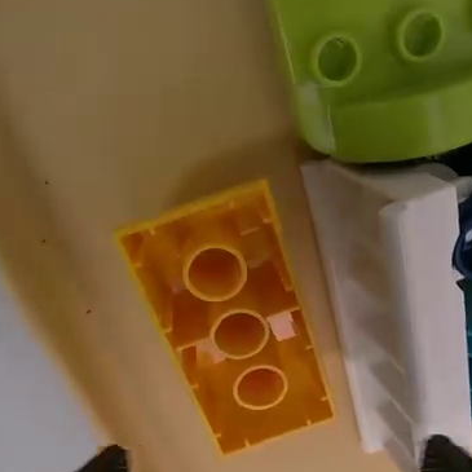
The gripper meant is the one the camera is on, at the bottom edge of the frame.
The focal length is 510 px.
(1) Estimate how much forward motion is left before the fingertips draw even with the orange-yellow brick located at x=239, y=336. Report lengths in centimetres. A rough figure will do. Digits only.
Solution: 3
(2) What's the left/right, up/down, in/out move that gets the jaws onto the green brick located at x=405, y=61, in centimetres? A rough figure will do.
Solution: 2 right, 7 up and 3 forward
